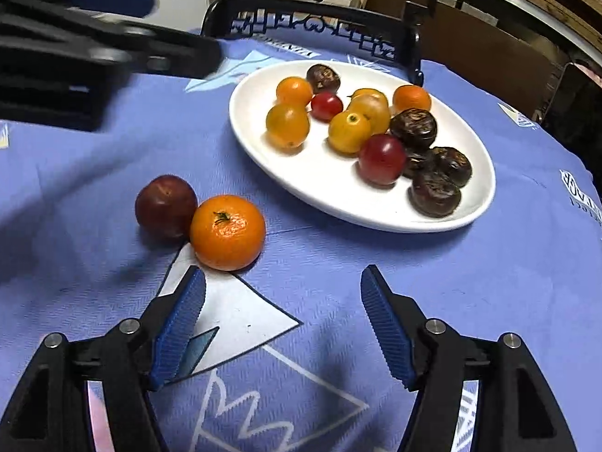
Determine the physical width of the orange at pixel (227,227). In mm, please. Something like 41 millimetres.
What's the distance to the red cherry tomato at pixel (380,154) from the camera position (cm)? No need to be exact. Close to 20 centimetres.
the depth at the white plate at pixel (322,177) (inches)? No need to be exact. 9 inches, roughly.
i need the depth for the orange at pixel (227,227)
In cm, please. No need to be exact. Maybe 14 centimetres.
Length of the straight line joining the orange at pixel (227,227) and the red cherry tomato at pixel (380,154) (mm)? Estimated: 123 millimetres.
